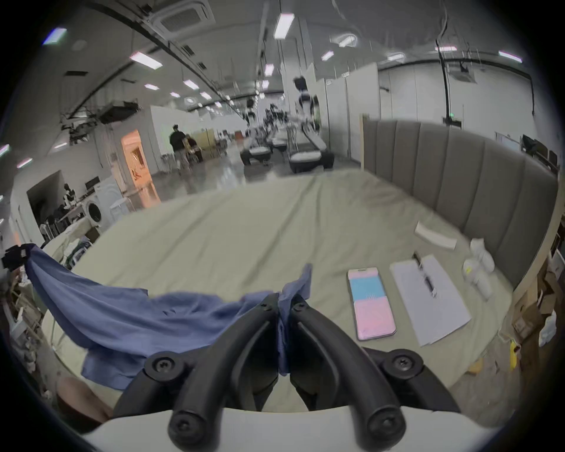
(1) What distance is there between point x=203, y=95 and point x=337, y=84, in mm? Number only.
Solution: 6361
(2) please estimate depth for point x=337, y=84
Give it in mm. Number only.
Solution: 2612
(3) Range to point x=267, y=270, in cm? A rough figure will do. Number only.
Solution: 40
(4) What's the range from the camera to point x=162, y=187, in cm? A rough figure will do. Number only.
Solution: 400
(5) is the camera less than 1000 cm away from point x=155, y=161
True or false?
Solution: true
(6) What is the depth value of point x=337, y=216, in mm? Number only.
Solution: 577
